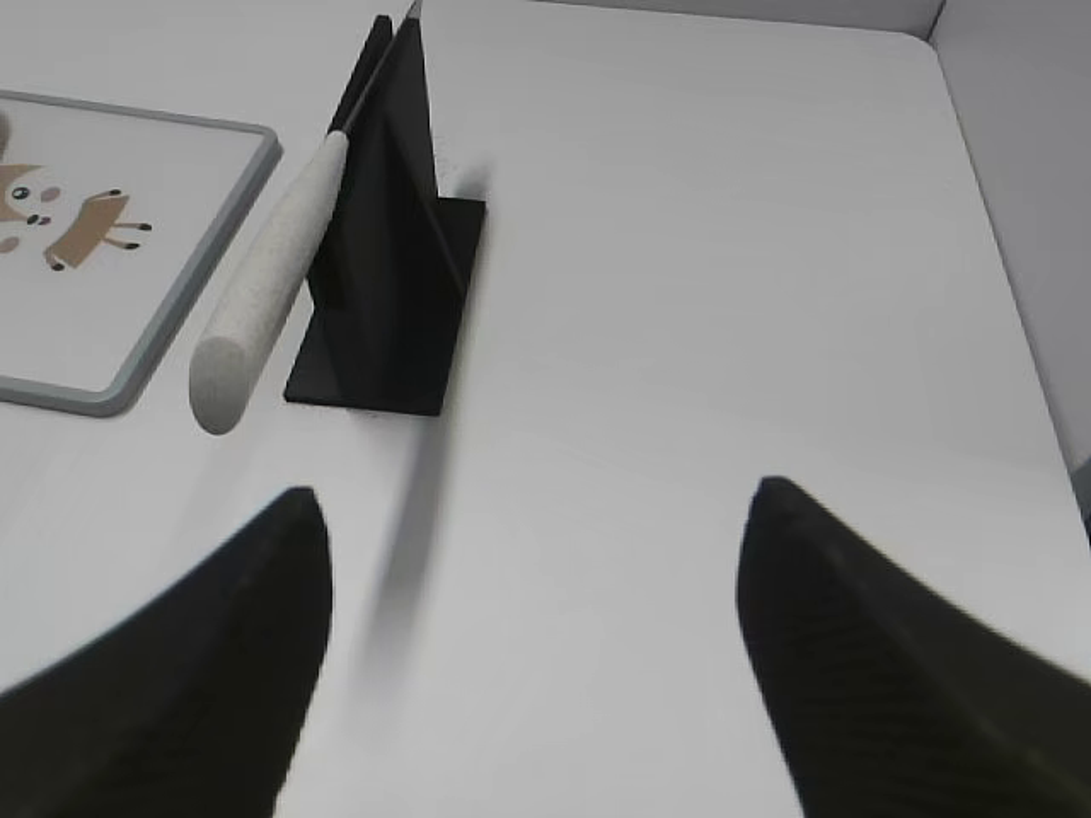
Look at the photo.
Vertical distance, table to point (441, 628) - 0 inches.
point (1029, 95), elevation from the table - 2 inches.
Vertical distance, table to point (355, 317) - 3 inches.
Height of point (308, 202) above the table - 6 inches.
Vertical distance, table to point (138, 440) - 0 inches.
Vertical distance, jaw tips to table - 9 inches.
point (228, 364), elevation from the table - 6 inches.
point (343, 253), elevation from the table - 4 inches.
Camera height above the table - 14 inches.
